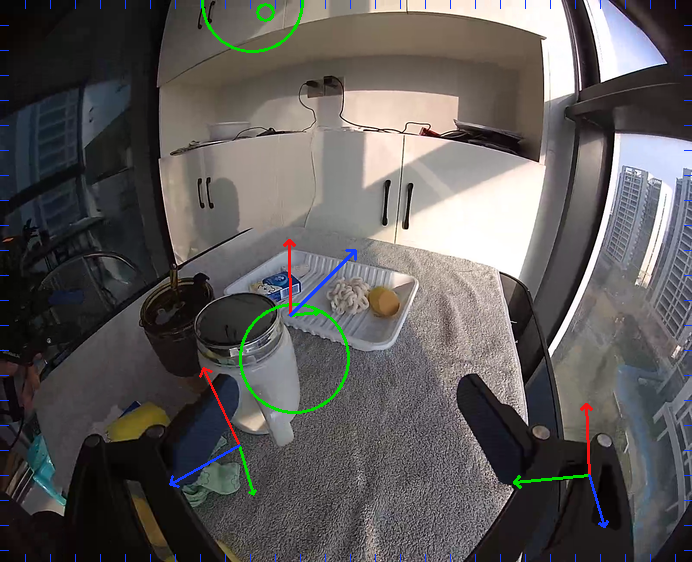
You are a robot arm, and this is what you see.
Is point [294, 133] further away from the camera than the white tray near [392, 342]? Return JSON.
{"estimate": true}
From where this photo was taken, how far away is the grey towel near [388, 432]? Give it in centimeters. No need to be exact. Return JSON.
{"estimate_cm": 24}
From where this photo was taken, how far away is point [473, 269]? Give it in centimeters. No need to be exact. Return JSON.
{"estimate_cm": 56}
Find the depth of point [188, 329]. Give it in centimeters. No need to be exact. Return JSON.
{"estimate_cm": 21}
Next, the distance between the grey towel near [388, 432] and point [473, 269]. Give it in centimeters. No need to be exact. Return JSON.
{"estimate_cm": 46}
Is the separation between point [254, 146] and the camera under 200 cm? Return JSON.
{"estimate": true}
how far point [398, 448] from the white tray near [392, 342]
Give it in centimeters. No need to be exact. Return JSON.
{"estimate_cm": 13}
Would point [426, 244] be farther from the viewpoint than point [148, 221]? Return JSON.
{"estimate": false}
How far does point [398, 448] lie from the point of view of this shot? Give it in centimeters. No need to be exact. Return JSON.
{"estimate_cm": 23}
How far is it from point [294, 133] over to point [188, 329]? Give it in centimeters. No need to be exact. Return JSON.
{"estimate_cm": 71}
